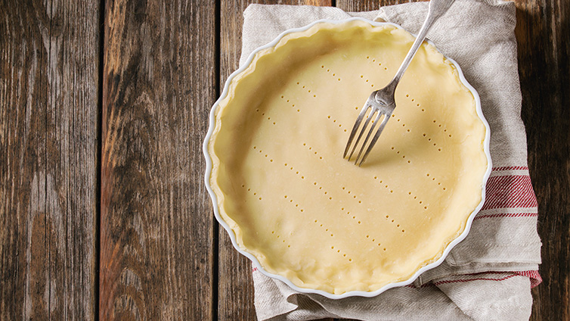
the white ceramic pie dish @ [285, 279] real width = 24.6 centimeters.
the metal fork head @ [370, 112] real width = 2.4 centimeters.
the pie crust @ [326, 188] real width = 25.6 centimeters.
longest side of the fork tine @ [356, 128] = 5.3 centimeters.
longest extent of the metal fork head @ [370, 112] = 6.7 centimeters.
